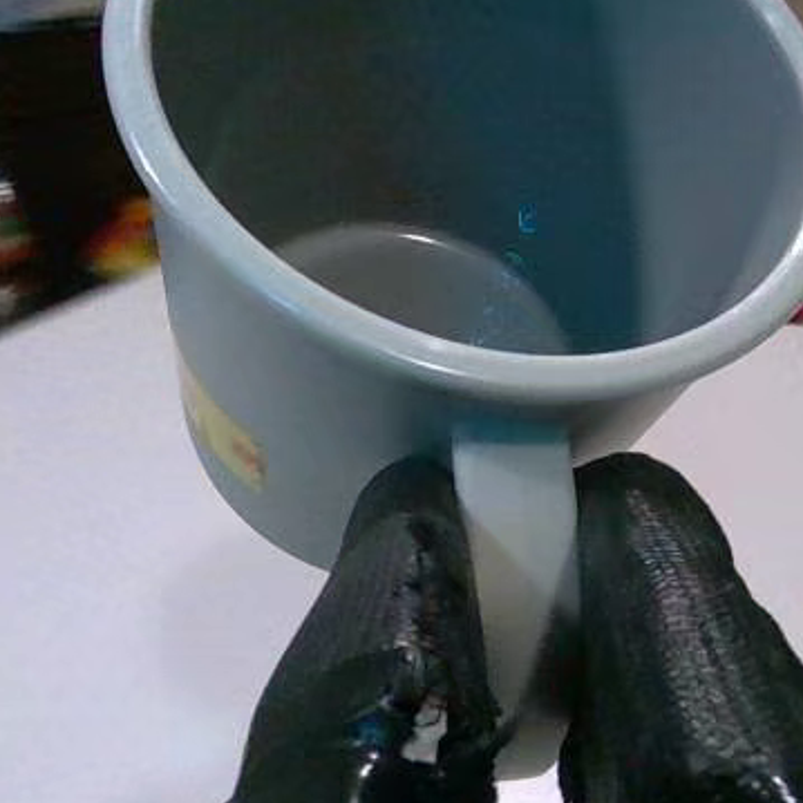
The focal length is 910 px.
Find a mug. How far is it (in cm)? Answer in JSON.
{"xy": [370, 218], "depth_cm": 16.9}
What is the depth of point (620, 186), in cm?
14.5
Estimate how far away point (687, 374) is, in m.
0.085
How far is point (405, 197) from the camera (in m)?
0.166
